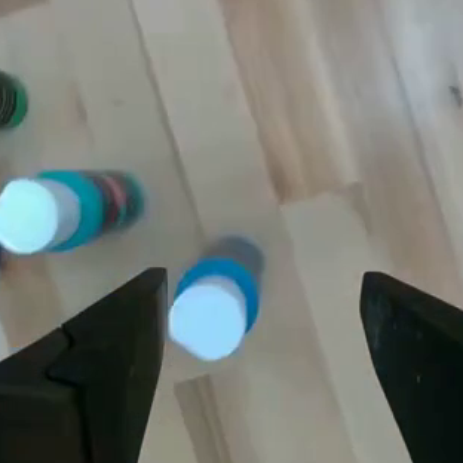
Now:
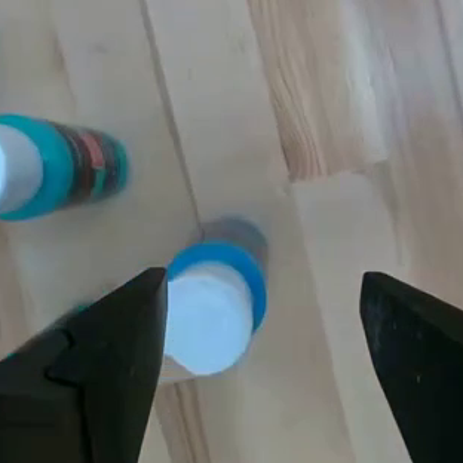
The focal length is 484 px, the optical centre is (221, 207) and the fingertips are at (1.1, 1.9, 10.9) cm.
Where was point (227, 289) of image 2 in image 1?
[225, 296]
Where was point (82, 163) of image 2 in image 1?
[109, 202]
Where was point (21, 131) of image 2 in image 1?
[64, 183]
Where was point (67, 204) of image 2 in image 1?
[99, 235]
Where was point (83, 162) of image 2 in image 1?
[110, 201]
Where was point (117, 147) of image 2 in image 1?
[134, 182]
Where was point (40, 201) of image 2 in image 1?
[79, 235]
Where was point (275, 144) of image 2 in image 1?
[264, 174]
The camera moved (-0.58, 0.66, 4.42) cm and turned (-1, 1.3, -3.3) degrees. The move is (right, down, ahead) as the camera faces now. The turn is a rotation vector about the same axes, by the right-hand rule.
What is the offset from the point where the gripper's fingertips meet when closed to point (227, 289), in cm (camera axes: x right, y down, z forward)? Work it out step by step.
Match in image 1: (225, 296)
Lens distortion: small
With the camera's turn undone = (225, 296) rotated by (1, -1.3, 3.3) degrees = (209, 287)
Disparity in x = 209 - 227 = -18 px
Pixels from centre = 209 - 221 = -12 px
Depth = (focal length * move right - pixels from centre * move ahead) / disparity = (484 * (-0.58) - (-12) * 4.42) / (-18) = (-280.72 - (-53.04)) / (-18) = -227.68 / (-18) = 12.6 cm
Right of the camera = (x - centre x) * depth / focal length = (227 - 221) * 12.6 / 484 = 0.2 cm
Down from the camera = (y - centre y) * depth / focal length = (289 - 207) * 12.6 / 484 = 2.1 cm
From the fingertips = (right, down, depth) - fingertips = (0.2, 2.1, 12.6) - (1.1, 1.9, 10.9) = (-0.9, 0.2, 1.7) cm
Between the fingers? no
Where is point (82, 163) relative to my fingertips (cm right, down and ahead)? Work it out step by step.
Match in image 1: (109, 202)
Lens distortion: small
With the camera's turn undone = (109, 202) rotated by (1, -1.3, 3.3) degrees = (98, 187)
Disparity in y = 187 - 163 = 24 px
Pixels from centre = 187 - 207 = -20 px
Depth = (focal length * move down - pixels from centre * move ahead) / disparity = (484 * 0.66 - (-20) * 4.42) / 24 = (319.44 - (-88.4)) / 24 = 407.84 / 24 = 17.0 cm
Right of the camera = (x - centre x) * depth / focal length = (82 - 221) * 17.0 / 484 = -4.9 cm
Down from the camera = (y - centre y) * depth / focal length = (163 - 207) * 17.0 / 484 = -1.5 cm
From the fingertips = (right, down, depth) - fingertips = (-4.9, -1.5, 17.0) - (1.1, 1.9, 10.9) = (-6.0, -3.4, 6.1) cm
Between the fingers? no
